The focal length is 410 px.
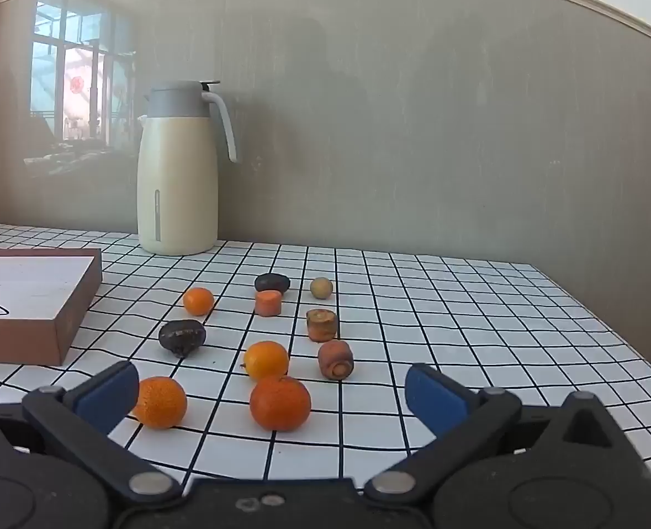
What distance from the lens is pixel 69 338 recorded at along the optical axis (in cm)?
33.2

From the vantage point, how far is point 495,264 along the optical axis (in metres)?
0.715

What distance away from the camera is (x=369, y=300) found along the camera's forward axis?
51.7 cm

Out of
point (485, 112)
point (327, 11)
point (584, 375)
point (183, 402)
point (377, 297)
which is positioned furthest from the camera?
point (485, 112)

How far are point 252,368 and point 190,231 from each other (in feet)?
1.140

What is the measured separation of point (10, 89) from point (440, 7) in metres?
0.901

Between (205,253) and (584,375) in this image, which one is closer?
(584,375)

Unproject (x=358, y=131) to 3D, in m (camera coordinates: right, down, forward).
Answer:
(0.061, -0.229, 0.686)

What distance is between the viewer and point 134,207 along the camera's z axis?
2.391ft

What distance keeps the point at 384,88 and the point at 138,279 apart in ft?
1.651

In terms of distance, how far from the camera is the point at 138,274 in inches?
20.76

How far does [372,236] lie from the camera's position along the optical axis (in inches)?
29.09

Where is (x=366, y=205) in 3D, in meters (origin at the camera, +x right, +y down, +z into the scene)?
(0.073, -0.104, 0.723)

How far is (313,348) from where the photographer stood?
39.5 cm

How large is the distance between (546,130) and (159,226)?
710 mm

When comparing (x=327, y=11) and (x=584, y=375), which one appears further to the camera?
(x=327, y=11)

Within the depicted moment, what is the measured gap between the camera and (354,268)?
63.3 cm

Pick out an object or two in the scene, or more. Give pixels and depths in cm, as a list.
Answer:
- shallow cardboard box [68,312]: 33.1 cm
